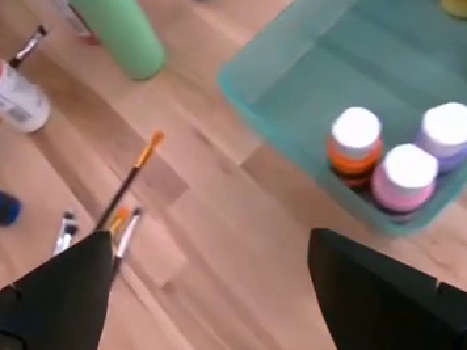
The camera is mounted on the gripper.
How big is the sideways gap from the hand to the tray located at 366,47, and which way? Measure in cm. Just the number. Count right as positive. 15.9
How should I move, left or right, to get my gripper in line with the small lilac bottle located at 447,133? right
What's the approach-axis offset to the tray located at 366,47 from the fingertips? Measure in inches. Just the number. 11.7
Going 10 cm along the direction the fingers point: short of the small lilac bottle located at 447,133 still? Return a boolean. True
